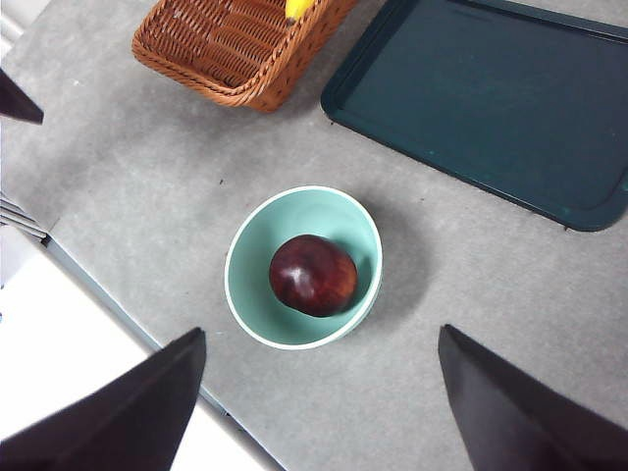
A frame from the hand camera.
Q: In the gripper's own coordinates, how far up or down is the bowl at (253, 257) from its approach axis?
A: The TCP, moving up or down in the tool frame to center on the bowl at (253, 257), needs to go 0.076 meters down.
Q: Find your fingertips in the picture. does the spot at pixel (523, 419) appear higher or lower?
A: The spot at pixel (523, 419) is lower in the picture.
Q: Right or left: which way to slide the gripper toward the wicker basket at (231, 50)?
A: Left, judging by the image.
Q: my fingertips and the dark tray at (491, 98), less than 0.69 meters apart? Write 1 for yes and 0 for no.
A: 1
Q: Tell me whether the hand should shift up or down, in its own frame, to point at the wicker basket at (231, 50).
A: Move the gripper up.
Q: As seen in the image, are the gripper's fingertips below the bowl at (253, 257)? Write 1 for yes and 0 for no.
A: 1.
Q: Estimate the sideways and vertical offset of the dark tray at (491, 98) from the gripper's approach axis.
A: The gripper should go 0.138 meters to the right and 0.044 meters up.
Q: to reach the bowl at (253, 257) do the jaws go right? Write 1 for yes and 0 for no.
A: 0
